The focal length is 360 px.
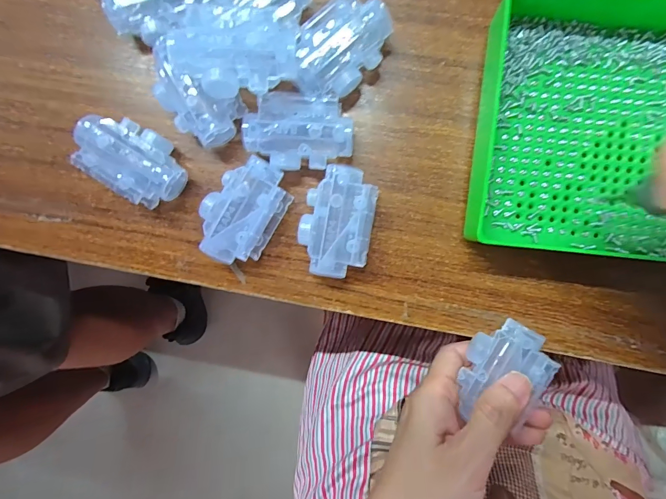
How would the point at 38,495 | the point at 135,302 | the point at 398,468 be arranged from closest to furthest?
the point at 398,468 < the point at 135,302 < the point at 38,495

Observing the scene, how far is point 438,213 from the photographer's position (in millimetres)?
248

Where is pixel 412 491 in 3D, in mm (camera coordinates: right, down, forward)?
(42, 128, 192)

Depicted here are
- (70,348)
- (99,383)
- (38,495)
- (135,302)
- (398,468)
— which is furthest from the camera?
(38,495)

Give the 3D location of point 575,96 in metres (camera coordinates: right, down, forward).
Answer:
(0.153, -0.096, 0.228)

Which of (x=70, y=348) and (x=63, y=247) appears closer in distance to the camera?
(x=63, y=247)

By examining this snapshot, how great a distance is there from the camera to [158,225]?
0.838 feet

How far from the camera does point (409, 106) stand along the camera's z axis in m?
0.246

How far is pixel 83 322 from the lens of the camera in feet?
1.664

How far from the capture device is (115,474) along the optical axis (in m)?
1.150

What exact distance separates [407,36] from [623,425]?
427 mm

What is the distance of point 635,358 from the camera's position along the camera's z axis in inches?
9.45

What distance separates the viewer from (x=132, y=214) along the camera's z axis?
25.8 centimetres

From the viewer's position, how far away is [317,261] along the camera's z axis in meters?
0.229

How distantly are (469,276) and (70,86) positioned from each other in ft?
1.017

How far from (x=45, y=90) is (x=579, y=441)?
0.527 m

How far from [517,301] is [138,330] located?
65.9 cm

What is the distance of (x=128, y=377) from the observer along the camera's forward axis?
0.892m

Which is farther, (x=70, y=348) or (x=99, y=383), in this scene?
(x=99, y=383)

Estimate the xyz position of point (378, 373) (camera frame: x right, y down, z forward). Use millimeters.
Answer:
(46, 127, 369)

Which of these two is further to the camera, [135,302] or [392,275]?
[135,302]

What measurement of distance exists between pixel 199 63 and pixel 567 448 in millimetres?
410

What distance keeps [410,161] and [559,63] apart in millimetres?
108
